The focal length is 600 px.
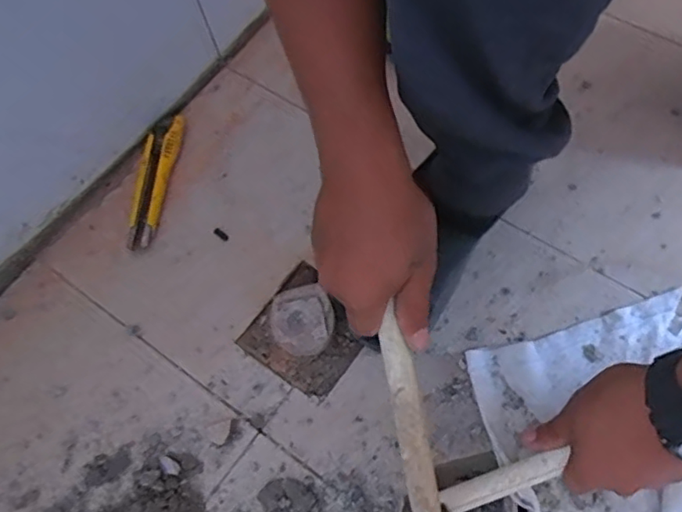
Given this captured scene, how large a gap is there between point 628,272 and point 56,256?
57.8 centimetres

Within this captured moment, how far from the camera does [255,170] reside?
0.654 metres

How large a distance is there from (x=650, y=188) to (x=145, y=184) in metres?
0.523

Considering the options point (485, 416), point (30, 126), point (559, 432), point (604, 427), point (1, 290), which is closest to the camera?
point (604, 427)

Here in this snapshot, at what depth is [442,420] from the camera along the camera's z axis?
518 mm

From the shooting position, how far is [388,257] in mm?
393

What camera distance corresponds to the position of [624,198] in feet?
1.939

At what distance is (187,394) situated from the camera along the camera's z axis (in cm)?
55.7

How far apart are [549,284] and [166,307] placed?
37.1cm

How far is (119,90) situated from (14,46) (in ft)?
0.416

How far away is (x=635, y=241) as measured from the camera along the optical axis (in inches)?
22.40

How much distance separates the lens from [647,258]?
56.0 centimetres

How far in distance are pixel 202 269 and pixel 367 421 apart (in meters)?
0.227

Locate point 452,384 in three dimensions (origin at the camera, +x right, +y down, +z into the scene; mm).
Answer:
(99, 114, 529)

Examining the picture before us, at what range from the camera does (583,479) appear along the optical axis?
0.431 metres

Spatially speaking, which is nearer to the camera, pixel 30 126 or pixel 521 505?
pixel 521 505

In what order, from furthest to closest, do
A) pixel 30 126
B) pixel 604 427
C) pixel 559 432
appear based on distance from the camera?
pixel 30 126 > pixel 559 432 > pixel 604 427

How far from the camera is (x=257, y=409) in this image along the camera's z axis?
1.781 feet

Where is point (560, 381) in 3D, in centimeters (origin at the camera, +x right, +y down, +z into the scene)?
(19.3, 11.0, 51.7)

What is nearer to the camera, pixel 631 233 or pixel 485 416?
pixel 485 416

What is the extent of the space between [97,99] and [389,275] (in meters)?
0.381

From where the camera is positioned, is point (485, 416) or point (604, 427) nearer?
point (604, 427)

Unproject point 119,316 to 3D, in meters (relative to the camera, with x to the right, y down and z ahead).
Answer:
(-0.218, 0.060, 0.596)
